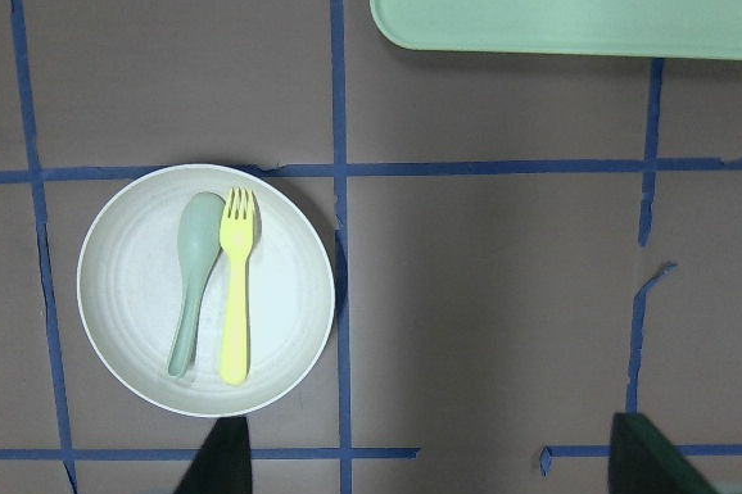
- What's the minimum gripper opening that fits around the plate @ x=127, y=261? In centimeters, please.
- 20.0 centimetres
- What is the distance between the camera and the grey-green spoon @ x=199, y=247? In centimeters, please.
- 46.6 centimetres
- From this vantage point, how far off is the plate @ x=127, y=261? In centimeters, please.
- 48.4 centimetres
